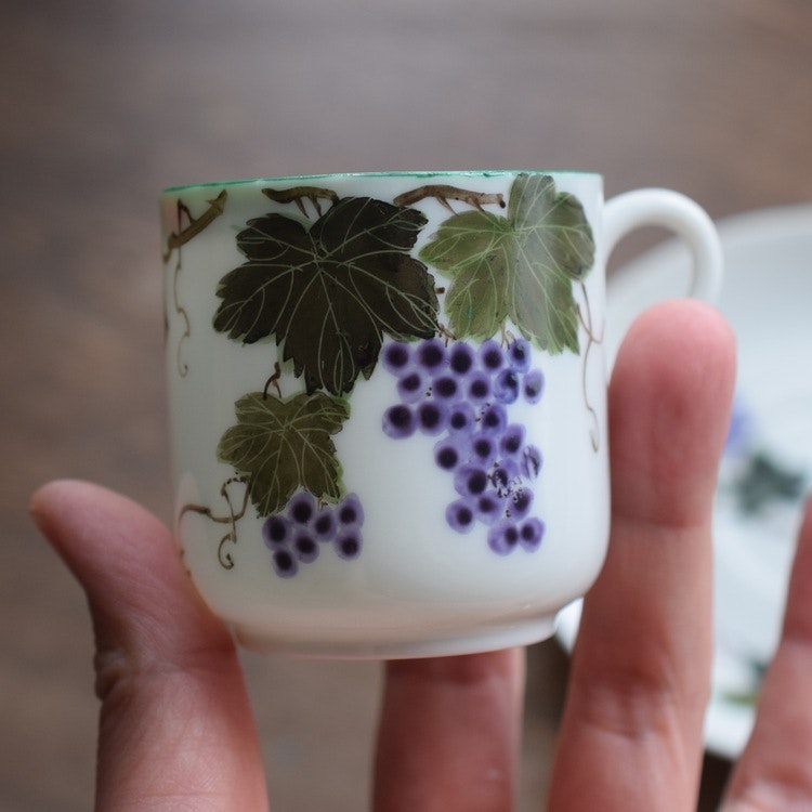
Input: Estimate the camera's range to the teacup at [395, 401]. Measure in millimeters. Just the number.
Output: 227
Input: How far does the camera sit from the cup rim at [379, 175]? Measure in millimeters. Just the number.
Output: 224
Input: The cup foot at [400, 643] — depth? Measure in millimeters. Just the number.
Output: 237
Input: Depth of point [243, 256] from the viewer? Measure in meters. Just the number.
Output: 0.230
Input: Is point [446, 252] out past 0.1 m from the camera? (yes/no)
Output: Yes
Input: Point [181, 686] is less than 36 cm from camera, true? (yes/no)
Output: Yes
